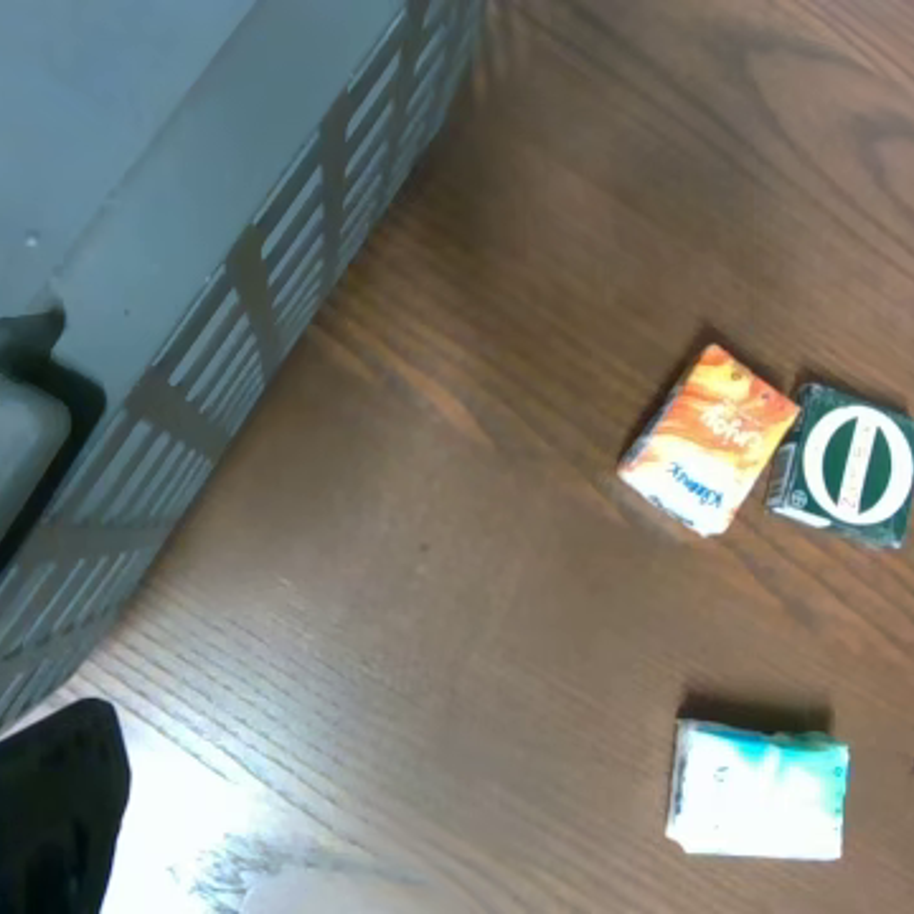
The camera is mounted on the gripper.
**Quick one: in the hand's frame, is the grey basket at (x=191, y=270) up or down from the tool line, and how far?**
up 3.1 cm

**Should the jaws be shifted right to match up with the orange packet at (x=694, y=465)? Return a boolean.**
true

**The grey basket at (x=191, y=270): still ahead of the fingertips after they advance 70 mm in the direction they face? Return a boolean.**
true

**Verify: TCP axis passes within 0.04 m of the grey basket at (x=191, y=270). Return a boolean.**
false

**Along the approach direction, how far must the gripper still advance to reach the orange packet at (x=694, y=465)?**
25.9 cm

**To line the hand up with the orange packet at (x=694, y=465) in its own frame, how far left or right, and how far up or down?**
right 7.9 cm; down 9.3 cm

